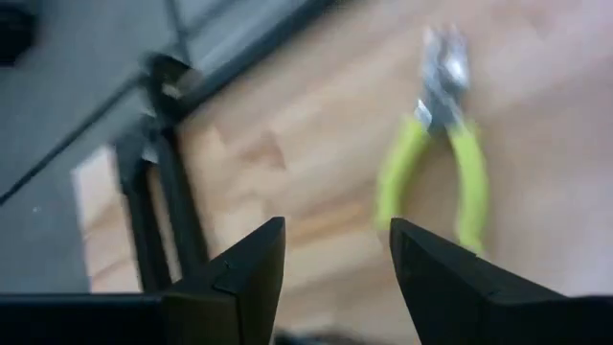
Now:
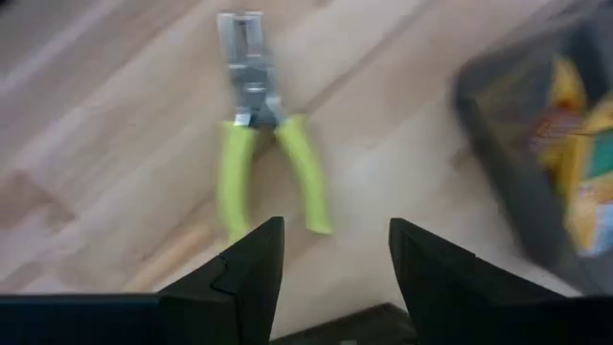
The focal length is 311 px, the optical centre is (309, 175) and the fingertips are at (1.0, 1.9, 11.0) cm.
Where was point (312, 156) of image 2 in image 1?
[481, 168]
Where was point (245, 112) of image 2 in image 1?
[427, 112]
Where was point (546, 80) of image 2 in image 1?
out of view
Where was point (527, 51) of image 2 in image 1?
out of view
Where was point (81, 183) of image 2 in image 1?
[298, 147]
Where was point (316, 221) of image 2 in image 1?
[463, 229]
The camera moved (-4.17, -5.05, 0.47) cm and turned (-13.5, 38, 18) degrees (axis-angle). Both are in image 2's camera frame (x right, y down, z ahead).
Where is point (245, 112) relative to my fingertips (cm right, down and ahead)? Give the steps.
Match in image 1: (427, 112)
Lens distortion: small
Without the rotation = (427, 112) rotated by (13.5, -38, -18) degrees = (175, 26)
Disparity in y = 26 - 112 = -86 px
Pixels from centre = 26 - 175 = -149 px
Depth = (focal length × move down - pixels from centre × move ahead) / disparity = (311 × (-5.05) - (-149) × 0.47) / (-86) = (-1570.55 - (-70.03)) / (-86) = -1500.52 / (-86) = 17.4 cm
Right of the camera = (x - centre x) × depth / focal length = (245 - 309) × 17.4 / 311 = -3.6 cm
Down from the camera = (y - centre y) × depth / focal length = (112 - 175) × 17.4 / 311 = -3.5 cm
Offset = (right, down, depth) - fingertips = (-3.6, -3.5, 17.4) - (1.0, 1.9, 11.0) = (-4.6, -5.4, 6.4) cm
Between the fingers? no
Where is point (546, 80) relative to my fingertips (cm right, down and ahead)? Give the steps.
Match in image 1: out of view, so can't triangulate
Depth by eye ≈ 18.0 cm
Right of the camera ≈ 13.9 cm
Down from the camera ≈ -5.6 cm
Offset = (right, down, depth) - fingertips = (13.9, -5.6, 18.0) - (1.0, 1.9, 11.0) = (12.9, -7.5, 7.0) cm
Between the fingers? no
